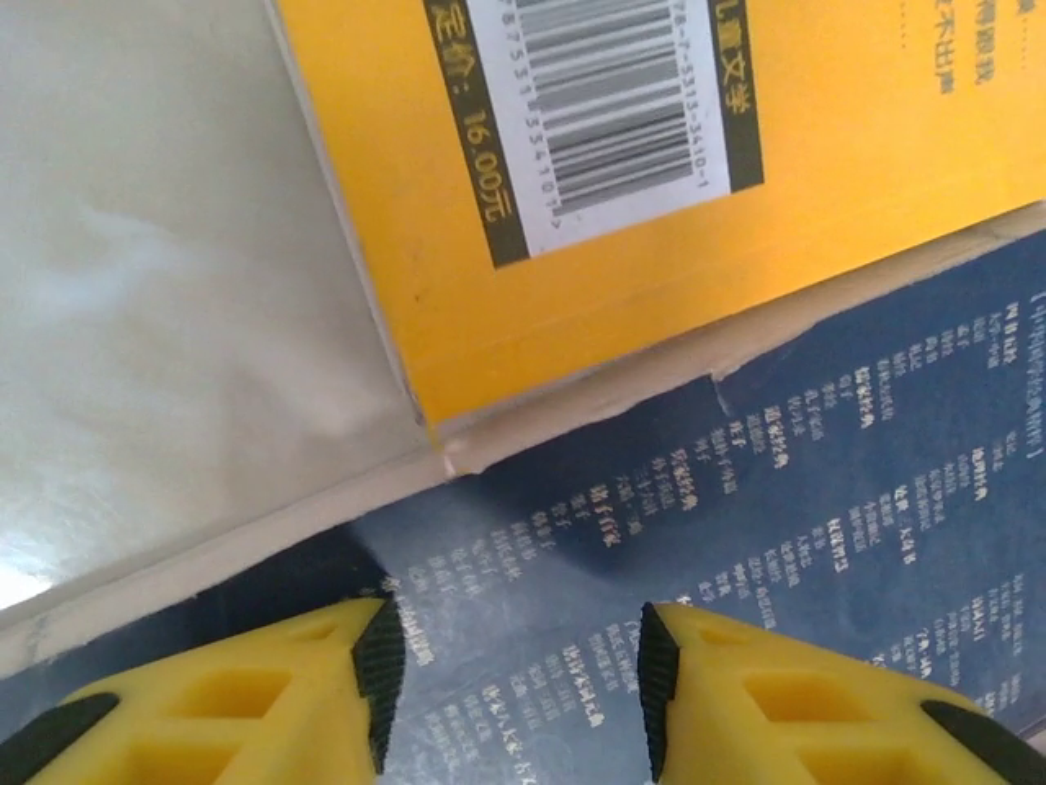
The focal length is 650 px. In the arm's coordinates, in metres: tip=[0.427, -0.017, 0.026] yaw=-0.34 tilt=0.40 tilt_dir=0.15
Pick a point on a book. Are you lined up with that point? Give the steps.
Book: at (572, 183)
Spot straight below the gripper: (502, 606)
Error right in the image ≈ 0.006 m
Error up in the image ≈ 0.062 m
Image right, in the arm's axes = (cos(yaw), sin(yaw)) = (cos(-0.34), sin(-0.34)) = (0.943, -0.333)
Image up, in the arm's axes = (-sin(yaw), cos(yaw)) = (0.333, 0.943)
Move = error right × image right + error up × image up = 0.006 × (0.943, -0.333) + 0.062 × (0.333, 0.943) = (0.026, 0.056) m
Target = tip + move = (0.427, -0.017) + (0.026, 0.056) = (0.453, 0.039) m
Distance to move = √(0.026² + 0.056²) = 0.062 m
Lined up (within 0.02 m)? 0.062 ≥ 0.02, so no
